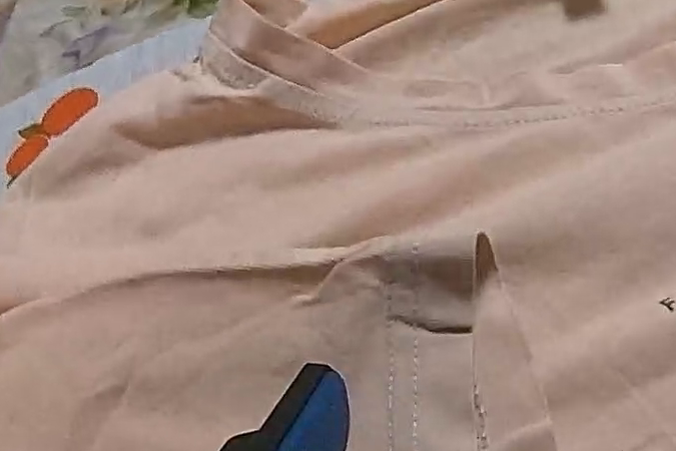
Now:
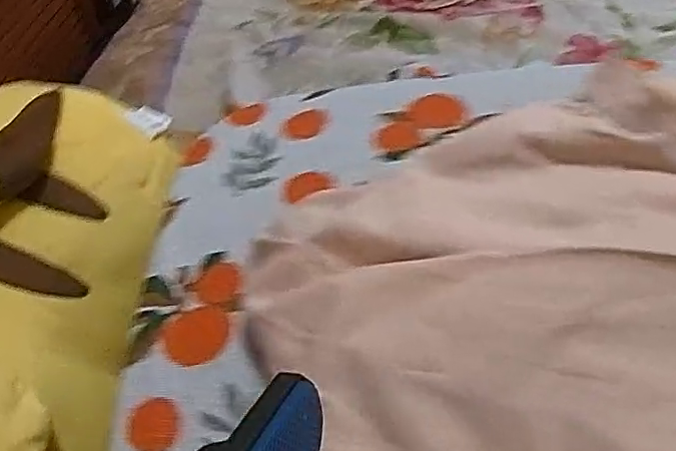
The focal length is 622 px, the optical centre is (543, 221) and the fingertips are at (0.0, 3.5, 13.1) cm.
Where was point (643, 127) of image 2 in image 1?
[251, 77]
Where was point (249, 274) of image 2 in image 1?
out of view
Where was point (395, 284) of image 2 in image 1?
out of view
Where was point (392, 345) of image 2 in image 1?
out of view
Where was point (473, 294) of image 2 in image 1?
[23, 360]
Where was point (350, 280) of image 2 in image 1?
out of view
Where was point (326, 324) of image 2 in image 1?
out of view
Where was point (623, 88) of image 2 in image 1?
[234, 30]
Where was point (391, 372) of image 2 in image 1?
out of view
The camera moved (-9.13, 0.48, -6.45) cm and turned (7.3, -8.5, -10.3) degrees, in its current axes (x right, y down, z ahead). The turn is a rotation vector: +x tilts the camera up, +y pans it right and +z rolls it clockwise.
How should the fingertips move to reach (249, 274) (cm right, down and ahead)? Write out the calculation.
In image 1: out of view, so can't triangulate
Depth ≈ 19.3 cm
Right of the camera ≈ -9.9 cm
Down from the camera ≈ 1.8 cm
From the fingertips = (right, down, depth) − fingertips = (-9.9, 1.8, 19.3) − (0.0, 3.5, 13.1) = (-9.9, -1.7, 6.2) cm
Is that point where the fingertips would close? no
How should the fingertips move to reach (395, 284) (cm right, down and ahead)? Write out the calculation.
In image 1: out of view, so can't triangulate
Depth ≈ 18.5 cm
Right of the camera = (x − centre x) × depth ÷ focal length = (395 − 543) × 18.5 ÷ 622 = -4.4 cm
Down from the camera = (y − centre y) × depth ÷ focal length = (284 − 221) × 18.5 ÷ 622 = 1.9 cm
From the fingertips = (right, down, depth) − fingertips = (-4.4, 1.9, 18.5) − (0.0, 3.5, 13.1) = (-4.4, -1.6, 5.4) cm
Is that point where the fingertips would close? no
